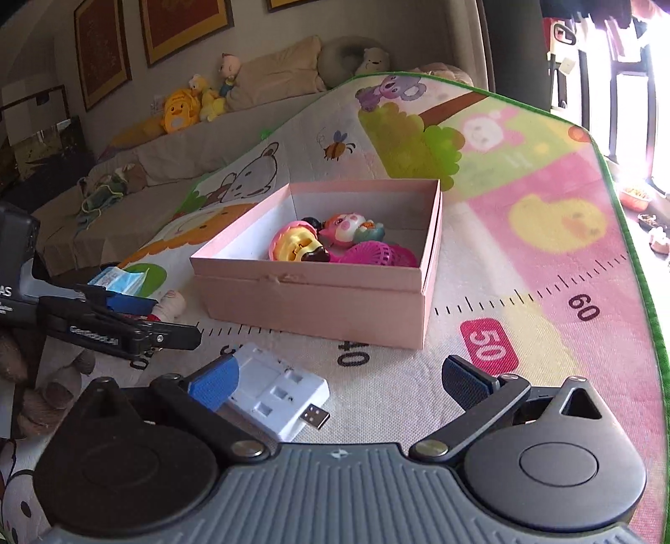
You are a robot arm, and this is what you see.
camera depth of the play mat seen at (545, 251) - 27.3 centimeters.
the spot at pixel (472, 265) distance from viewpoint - 29.4 centimeters.
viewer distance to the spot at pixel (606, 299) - 19.5 centimeters.
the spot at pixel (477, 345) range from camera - 21.1 centimeters.
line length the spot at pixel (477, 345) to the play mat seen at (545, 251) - 15.0 centimeters.
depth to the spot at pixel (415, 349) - 21.9 centimeters.
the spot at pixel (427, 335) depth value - 22.9 centimeters.
